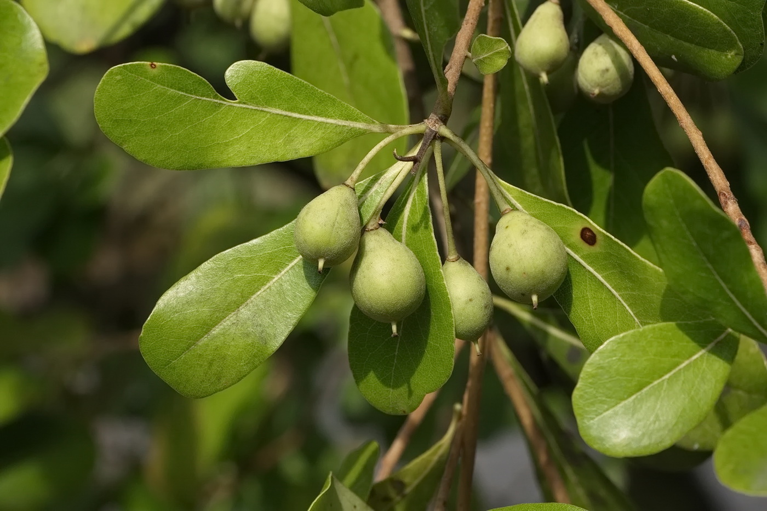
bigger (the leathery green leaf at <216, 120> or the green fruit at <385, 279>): The leathery green leaf.
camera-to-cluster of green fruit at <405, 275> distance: 19 cm.
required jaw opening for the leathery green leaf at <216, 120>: 2 cm.
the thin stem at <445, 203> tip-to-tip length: 2 cm.
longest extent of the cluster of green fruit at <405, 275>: 4 cm.
